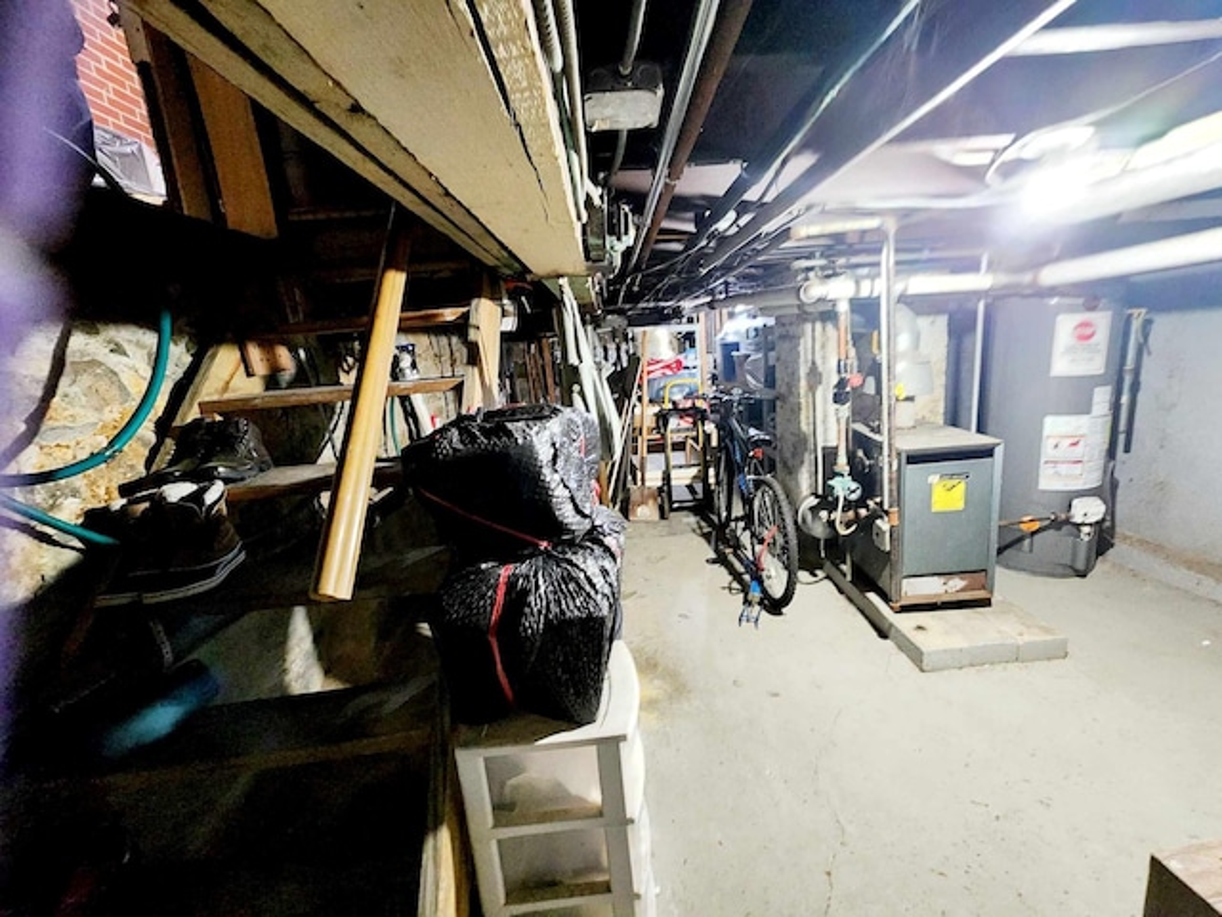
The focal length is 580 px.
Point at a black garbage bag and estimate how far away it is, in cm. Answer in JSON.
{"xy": [533, 629], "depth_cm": 97.7}
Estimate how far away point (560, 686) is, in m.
1.017
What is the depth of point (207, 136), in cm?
144.2
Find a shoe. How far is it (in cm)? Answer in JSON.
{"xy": [170, 545], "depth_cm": 114.5}
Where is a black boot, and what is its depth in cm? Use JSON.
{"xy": [233, 451], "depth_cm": 135.6}
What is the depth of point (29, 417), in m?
1.168
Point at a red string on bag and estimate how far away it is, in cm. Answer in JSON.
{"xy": [495, 627], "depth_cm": 97.6}
